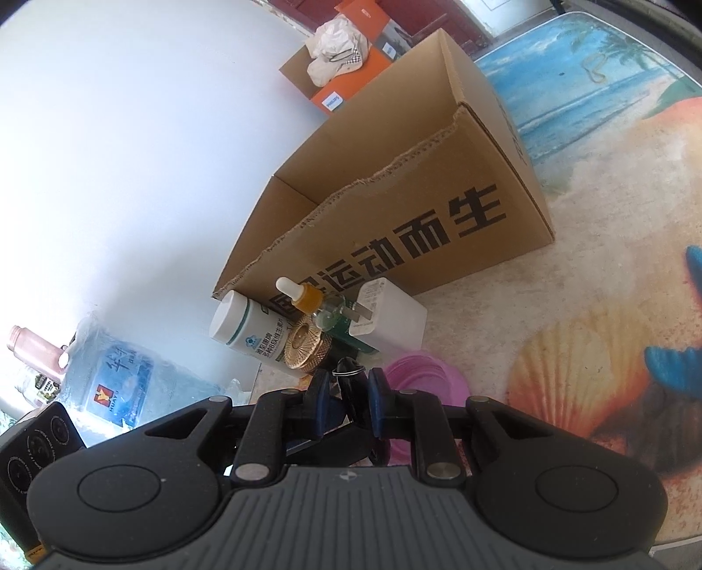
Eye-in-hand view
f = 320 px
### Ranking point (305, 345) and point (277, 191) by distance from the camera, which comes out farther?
point (277, 191)

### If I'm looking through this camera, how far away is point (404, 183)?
16.4 cm

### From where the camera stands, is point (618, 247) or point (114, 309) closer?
point (618, 247)

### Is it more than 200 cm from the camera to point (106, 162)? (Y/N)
N

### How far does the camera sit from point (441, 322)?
22.6 cm

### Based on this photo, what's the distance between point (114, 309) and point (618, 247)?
96.9 cm

